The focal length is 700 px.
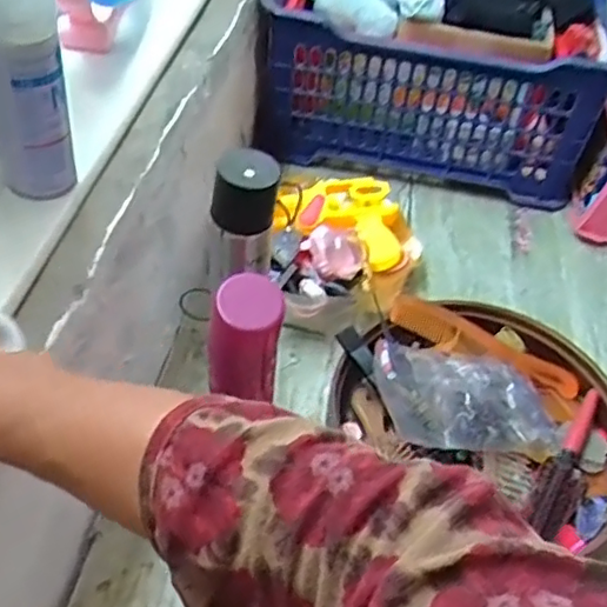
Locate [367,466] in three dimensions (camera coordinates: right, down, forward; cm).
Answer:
(2.6, 6.5, 28.2)

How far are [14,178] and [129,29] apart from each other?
24.5 centimetres

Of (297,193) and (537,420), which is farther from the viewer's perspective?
(297,193)

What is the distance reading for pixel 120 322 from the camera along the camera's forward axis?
0.58 metres

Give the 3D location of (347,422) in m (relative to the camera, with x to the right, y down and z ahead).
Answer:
(0.044, 0.118, 0.699)

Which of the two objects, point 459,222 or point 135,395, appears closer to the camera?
point 135,395

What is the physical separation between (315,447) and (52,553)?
0.35 m

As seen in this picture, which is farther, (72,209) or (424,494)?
(72,209)

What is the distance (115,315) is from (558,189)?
61.4 cm

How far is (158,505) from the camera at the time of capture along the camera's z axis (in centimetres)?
29.9

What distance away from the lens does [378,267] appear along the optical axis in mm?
840

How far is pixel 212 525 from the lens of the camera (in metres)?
0.29

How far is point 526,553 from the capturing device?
0.25 metres

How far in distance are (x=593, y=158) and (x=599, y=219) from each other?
0.08m

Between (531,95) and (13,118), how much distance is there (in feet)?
1.90

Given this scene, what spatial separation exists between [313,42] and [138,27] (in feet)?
0.73

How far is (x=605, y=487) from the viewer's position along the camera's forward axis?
2.189 feet

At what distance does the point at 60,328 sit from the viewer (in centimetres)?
46.7

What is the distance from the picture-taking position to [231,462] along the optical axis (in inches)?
11.75

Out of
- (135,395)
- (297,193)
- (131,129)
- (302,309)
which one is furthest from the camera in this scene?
(297,193)

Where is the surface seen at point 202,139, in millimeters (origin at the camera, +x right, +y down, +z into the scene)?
(-103, -167, 710)

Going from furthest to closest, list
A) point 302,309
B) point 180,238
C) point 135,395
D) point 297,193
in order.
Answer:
point 297,193, point 302,309, point 180,238, point 135,395

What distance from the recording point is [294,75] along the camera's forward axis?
0.86 m
